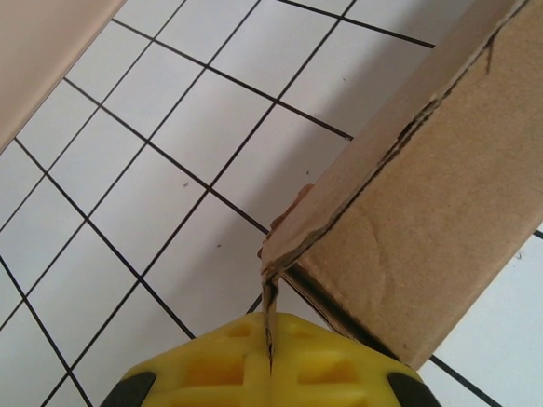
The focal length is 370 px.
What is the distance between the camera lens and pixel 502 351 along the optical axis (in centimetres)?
21.4

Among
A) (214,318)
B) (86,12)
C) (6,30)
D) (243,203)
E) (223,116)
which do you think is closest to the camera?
(214,318)

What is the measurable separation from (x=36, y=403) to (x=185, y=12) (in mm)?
425

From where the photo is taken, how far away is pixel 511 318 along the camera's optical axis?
21.7 cm

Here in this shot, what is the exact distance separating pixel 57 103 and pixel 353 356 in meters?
0.502

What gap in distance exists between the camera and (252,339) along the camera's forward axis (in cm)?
7.7

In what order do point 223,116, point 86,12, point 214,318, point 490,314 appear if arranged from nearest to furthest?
point 490,314
point 214,318
point 223,116
point 86,12

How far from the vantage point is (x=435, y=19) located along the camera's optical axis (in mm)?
304

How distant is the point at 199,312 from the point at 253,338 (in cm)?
22.6

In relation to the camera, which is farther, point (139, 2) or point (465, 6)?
point (139, 2)

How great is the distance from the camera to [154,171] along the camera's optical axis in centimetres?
35.6

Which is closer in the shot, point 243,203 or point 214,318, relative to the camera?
point 214,318

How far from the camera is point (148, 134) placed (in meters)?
0.377

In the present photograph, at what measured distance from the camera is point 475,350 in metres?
0.218

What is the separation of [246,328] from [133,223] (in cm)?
29.0

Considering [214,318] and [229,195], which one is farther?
[229,195]

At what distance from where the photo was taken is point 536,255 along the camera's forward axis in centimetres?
22.4

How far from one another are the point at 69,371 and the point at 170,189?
0.591 ft

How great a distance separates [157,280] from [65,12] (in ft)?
1.277

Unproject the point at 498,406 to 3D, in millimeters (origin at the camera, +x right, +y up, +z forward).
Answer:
(126, -112, 207)

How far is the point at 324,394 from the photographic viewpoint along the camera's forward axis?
5.9 cm

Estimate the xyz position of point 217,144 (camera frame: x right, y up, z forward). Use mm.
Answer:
(-50, 54, 340)

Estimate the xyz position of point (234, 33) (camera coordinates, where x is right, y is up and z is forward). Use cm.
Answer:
(-3.9, 17.8, 38.2)
